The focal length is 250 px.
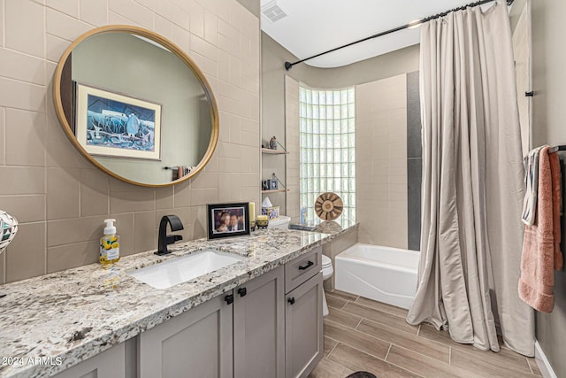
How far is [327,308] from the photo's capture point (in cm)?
230

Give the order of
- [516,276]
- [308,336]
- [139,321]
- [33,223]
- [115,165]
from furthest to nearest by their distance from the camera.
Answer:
1. [516,276]
2. [308,336]
3. [115,165]
4. [33,223]
5. [139,321]

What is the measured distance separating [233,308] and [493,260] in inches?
77.0

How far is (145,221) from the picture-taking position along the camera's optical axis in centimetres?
117

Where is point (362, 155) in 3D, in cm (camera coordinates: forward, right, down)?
(317, 101, -43)

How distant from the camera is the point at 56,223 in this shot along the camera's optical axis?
908 millimetres

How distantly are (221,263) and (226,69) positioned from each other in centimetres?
118

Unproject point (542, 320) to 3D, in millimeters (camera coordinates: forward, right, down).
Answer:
(1557, 1623, 824)

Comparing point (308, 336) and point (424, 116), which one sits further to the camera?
point (424, 116)

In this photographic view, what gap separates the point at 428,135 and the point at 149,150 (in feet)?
6.70

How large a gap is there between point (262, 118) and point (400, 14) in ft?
5.14

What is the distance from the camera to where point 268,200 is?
2.38 meters

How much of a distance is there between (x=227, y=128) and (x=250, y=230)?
66 centimetres

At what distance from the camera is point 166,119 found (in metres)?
1.25

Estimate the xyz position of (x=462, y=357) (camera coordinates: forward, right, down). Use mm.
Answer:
(1680, 1215, 1134)

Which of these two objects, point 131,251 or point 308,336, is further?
point 308,336

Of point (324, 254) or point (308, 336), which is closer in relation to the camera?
point (308, 336)

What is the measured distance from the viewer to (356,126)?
3.20 meters

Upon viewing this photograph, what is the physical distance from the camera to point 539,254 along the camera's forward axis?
3.87ft

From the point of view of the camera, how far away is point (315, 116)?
331 centimetres

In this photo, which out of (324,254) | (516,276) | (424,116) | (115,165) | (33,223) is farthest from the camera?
(324,254)

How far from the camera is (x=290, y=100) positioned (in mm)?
2945

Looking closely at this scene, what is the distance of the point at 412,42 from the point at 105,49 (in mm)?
2974
